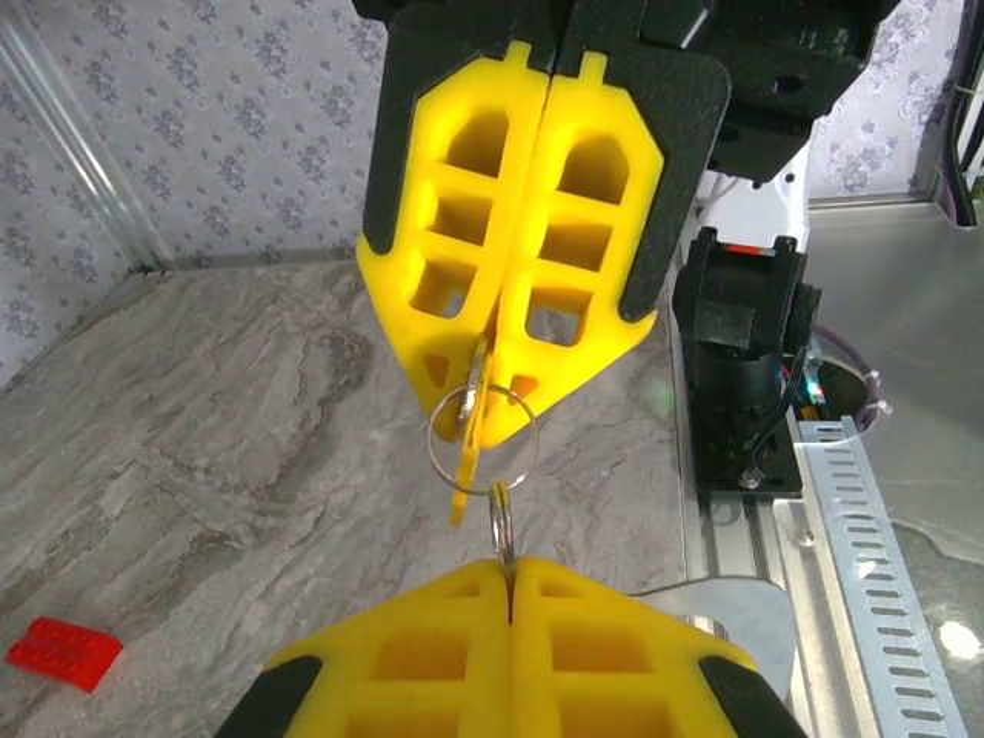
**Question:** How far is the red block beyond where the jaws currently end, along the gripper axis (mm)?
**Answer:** 201

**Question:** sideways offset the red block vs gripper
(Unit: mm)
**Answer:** left by 287

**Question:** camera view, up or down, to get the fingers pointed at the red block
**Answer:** down

